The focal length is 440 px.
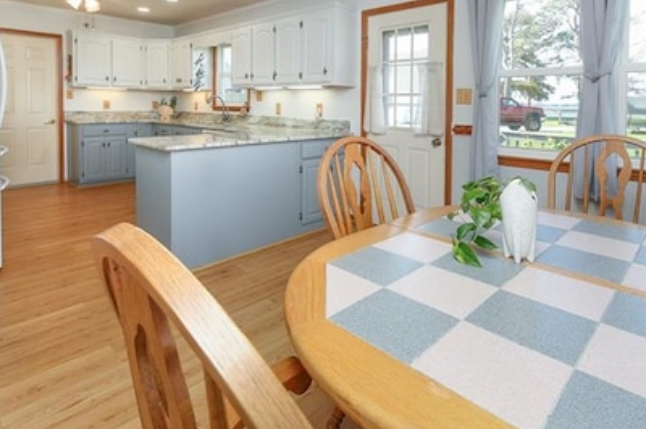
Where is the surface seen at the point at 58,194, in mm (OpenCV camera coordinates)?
(-3241, -266, 5460)

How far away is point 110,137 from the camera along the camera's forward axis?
606 centimetres

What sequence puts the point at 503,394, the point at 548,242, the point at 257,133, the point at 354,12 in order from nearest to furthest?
the point at 503,394 → the point at 548,242 → the point at 354,12 → the point at 257,133

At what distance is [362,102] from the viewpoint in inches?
160

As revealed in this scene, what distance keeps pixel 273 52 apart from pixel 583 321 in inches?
168

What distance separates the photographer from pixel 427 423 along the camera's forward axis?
0.59 m

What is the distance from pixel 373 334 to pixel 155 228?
2.70 m

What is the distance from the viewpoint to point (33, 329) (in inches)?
89.8

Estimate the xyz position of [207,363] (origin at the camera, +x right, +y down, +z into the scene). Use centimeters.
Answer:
(-9, 11, 34)

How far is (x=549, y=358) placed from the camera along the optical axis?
0.73 m

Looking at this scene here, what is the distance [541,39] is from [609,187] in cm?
113

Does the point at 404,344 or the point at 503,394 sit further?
the point at 404,344

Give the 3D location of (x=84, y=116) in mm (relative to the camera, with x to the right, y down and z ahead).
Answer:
(-3360, -1398, 6192)

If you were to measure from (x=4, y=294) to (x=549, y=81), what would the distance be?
374 centimetres

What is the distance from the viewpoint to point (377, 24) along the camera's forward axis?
3862 millimetres

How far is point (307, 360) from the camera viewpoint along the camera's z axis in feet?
2.46

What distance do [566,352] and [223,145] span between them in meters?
2.80

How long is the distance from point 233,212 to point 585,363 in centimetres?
290

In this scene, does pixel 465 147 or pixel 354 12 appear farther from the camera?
pixel 354 12

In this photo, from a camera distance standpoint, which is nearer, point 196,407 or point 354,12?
point 196,407

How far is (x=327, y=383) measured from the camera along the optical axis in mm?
687

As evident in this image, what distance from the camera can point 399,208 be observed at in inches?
156

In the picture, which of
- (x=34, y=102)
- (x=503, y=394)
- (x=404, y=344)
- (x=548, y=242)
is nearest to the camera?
(x=503, y=394)
